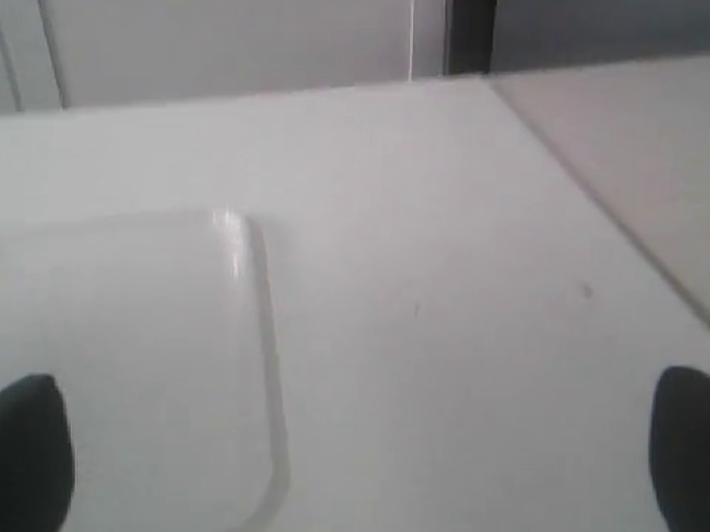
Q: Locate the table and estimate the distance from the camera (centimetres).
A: 648,281, 46 cm
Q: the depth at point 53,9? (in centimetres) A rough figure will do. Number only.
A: 98
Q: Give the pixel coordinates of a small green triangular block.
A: Not in this picture
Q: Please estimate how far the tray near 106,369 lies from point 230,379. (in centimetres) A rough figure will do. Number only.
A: 7
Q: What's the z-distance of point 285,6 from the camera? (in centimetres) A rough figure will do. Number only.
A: 103
